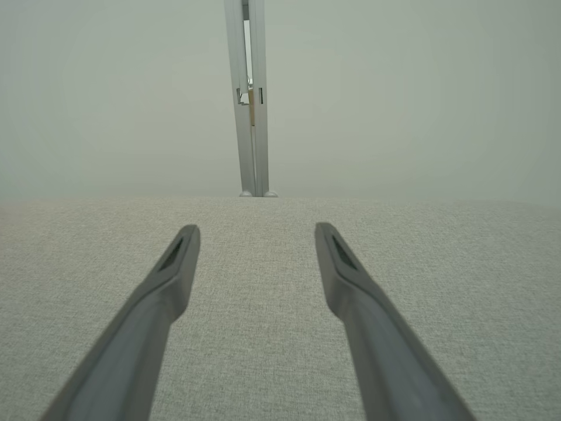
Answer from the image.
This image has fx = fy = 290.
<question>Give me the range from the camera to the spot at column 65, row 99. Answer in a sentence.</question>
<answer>The camera sees the spot at column 65, row 99 at a depth of 27.2 inches.</answer>
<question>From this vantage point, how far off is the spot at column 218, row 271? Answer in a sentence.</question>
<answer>The image puts the spot at column 218, row 271 at a depth of 11.6 inches.</answer>
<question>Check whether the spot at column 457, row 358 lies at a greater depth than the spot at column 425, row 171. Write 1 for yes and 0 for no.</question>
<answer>0</answer>
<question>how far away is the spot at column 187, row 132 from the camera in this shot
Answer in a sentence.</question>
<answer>By my estimate, the spot at column 187, row 132 is 28.1 inches from the camera.</answer>
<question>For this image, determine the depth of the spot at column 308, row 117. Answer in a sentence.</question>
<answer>The camera sees the spot at column 308, row 117 at a depth of 26.9 inches.</answer>
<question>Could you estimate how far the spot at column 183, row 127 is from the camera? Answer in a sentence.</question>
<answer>The distance between the camera and the spot at column 183, row 127 comes out to 28.0 inches.</answer>
